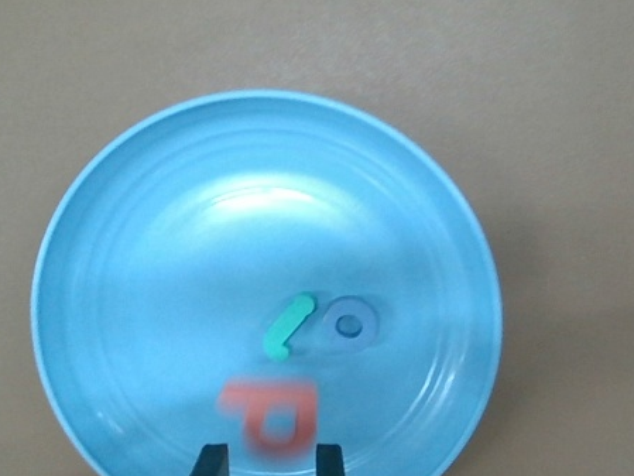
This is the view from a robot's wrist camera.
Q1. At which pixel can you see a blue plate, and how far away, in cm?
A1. (132, 277), 24.2 cm

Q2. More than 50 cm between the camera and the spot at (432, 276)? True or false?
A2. False

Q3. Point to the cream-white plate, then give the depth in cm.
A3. I don't see a cream-white plate.

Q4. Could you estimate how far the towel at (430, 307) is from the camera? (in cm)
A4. I don't see any towel in this image.

